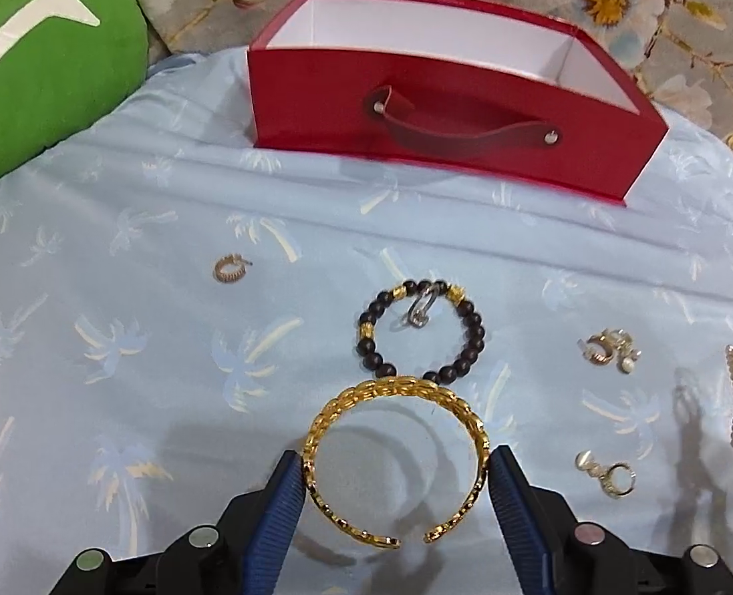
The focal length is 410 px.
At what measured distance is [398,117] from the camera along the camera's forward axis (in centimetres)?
26.4

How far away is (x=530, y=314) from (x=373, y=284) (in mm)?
85

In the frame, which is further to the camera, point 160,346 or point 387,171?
point 387,171

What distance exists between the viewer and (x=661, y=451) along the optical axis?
15.5cm

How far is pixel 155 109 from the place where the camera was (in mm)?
356

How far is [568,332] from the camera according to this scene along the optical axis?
20.1 cm

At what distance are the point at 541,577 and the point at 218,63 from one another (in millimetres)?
502

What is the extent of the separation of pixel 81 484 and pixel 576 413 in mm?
224

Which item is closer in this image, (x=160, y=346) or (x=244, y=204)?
(x=160, y=346)

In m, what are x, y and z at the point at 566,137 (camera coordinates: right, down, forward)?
(0.149, -0.127, 0.271)

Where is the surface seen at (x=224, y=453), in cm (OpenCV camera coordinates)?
(-5.7, 5.9, 14.7)

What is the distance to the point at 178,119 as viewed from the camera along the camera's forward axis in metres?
0.342

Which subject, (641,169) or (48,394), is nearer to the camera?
(48,394)

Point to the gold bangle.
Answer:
(393, 459)

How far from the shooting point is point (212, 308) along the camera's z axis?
19.6 centimetres

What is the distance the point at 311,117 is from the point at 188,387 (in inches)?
8.34

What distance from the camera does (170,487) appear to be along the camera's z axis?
0.441ft

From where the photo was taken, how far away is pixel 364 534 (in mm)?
119
